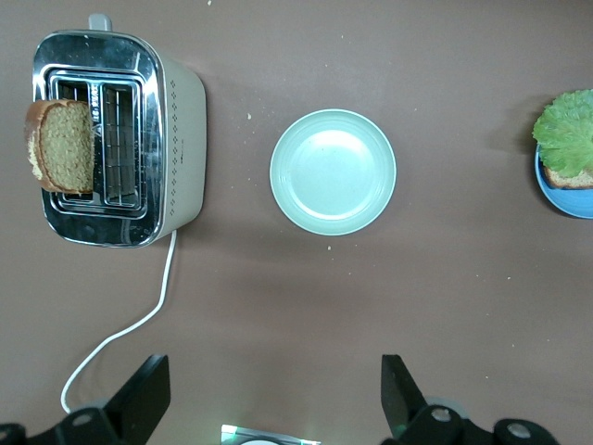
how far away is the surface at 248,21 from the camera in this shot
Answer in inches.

about 22 inches

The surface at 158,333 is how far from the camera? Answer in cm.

about 67 centimeters

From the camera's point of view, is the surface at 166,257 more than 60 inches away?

no

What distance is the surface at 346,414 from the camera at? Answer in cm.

about 69 centimeters

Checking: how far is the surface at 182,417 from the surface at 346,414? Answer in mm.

about 324 millimeters

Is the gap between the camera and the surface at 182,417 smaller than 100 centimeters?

yes

